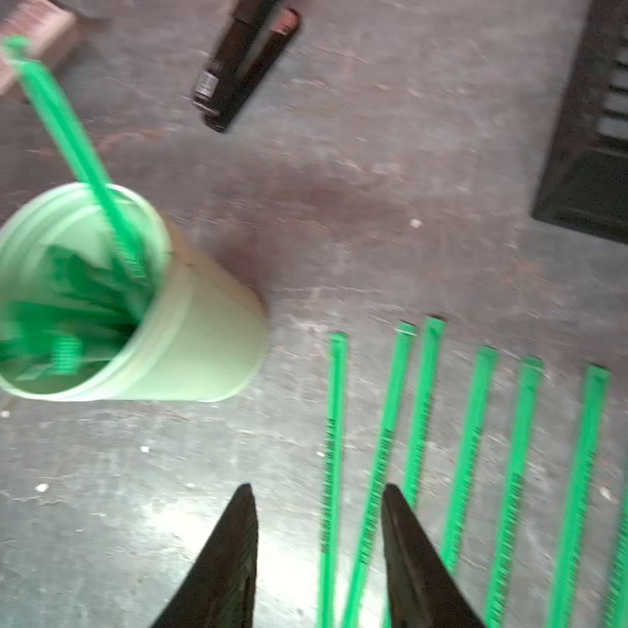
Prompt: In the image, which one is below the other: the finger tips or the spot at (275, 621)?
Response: the spot at (275, 621)

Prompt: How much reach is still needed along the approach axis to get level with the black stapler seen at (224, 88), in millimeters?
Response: 335 millimeters

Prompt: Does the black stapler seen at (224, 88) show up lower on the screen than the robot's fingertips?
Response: no

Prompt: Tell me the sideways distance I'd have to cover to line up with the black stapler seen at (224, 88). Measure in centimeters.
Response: left: 9.8 centimeters

